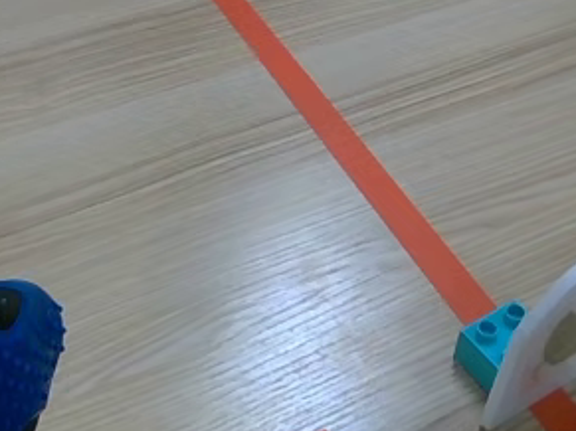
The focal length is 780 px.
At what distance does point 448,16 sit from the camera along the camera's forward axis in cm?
51.6

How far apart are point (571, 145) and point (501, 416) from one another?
0.611 ft

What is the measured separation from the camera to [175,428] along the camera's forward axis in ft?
1.037

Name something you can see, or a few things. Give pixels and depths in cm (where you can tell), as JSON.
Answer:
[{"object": "small teal block", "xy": [491, 344]}, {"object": "card", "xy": [557, 344], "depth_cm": 29.8}]

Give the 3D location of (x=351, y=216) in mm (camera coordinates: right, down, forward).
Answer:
(32, 1, 396)

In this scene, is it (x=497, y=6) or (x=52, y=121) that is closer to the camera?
(x=52, y=121)

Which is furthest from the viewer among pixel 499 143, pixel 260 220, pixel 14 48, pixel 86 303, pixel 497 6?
pixel 497 6

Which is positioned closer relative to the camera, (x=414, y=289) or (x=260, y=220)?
(x=414, y=289)

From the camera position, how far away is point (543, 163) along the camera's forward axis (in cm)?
42.8

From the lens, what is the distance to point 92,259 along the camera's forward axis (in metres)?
0.375

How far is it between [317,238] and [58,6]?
25.1 cm

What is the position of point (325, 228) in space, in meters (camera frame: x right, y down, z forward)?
(0.018, 0.007, 0.391)

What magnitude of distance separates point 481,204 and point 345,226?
0.074 meters

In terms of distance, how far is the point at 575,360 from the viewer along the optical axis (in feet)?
1.044

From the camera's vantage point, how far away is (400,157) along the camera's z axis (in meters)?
0.427

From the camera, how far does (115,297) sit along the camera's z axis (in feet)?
1.179

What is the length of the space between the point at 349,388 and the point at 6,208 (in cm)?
19.8

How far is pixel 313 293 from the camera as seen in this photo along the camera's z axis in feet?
1.193
